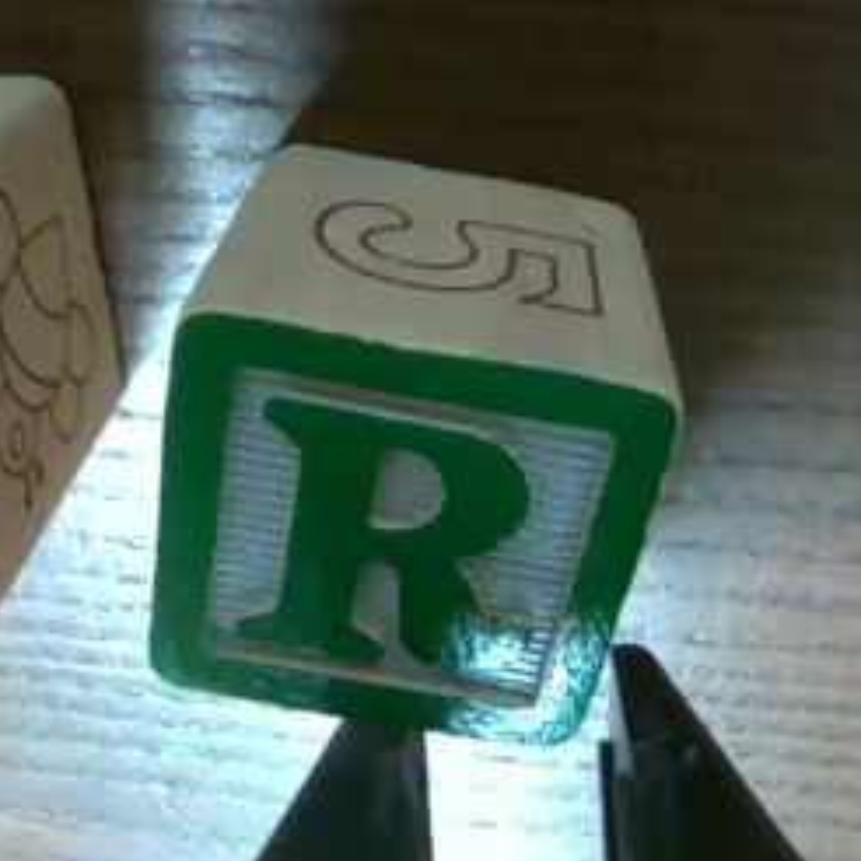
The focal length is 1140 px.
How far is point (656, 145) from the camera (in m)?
0.09
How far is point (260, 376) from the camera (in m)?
0.07
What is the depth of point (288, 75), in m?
0.09
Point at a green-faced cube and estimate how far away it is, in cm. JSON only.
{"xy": [421, 418], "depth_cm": 6.9}
